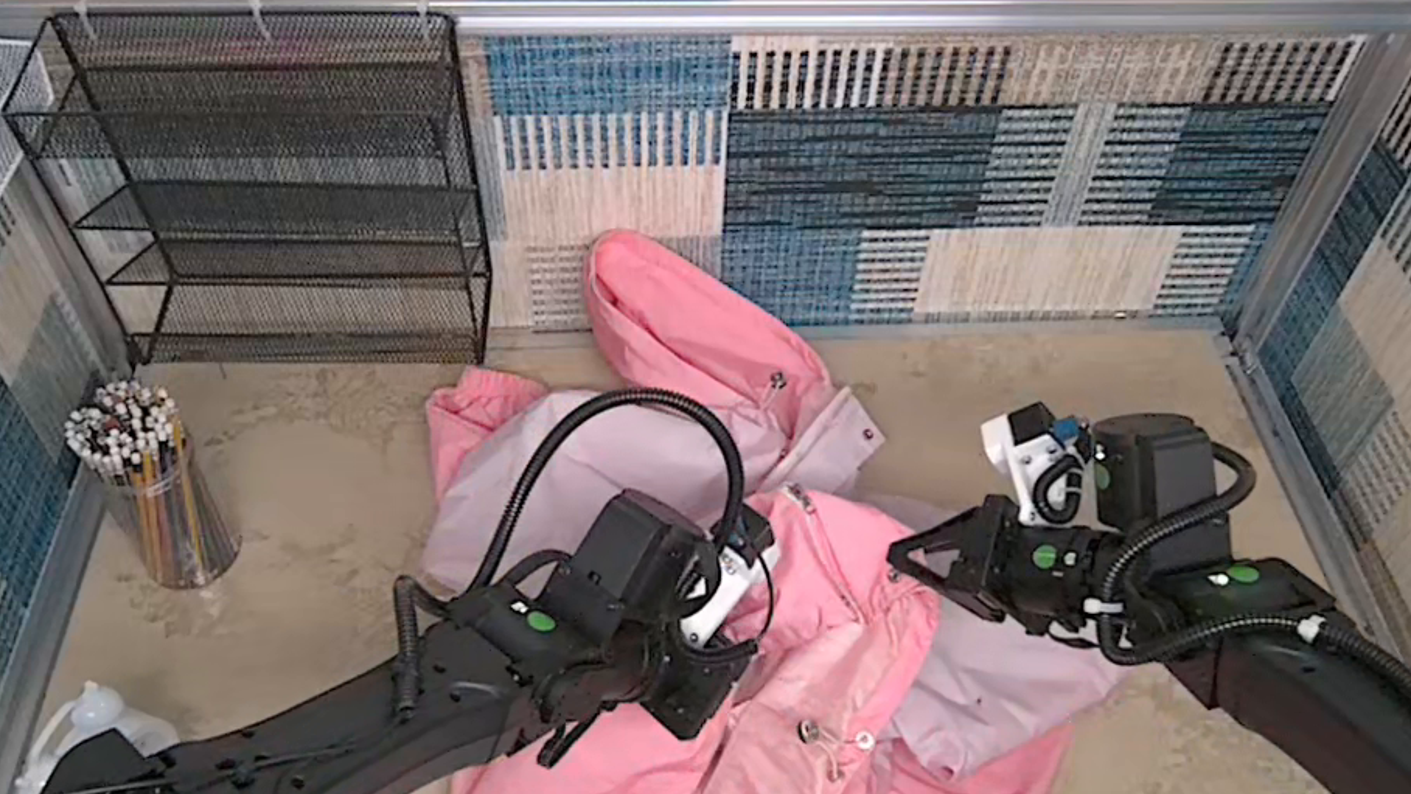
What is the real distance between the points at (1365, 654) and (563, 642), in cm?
38.7
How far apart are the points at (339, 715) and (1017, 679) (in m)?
0.598
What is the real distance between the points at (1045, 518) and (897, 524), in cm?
11.3
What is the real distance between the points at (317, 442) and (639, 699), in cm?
54.6
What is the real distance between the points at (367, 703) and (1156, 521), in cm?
44.1
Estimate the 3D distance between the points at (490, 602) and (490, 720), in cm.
7.3
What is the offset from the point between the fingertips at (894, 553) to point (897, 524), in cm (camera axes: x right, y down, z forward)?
0.3, -2.1, 0.4
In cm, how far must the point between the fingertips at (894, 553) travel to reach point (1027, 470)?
10.9
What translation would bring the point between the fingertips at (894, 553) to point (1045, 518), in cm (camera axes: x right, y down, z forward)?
8.1, -3.0, -7.8
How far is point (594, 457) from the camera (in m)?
1.057
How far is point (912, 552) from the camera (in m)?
0.827
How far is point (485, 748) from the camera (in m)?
0.593
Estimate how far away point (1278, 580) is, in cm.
62.8
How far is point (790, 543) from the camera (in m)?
0.838
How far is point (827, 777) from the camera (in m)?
0.800
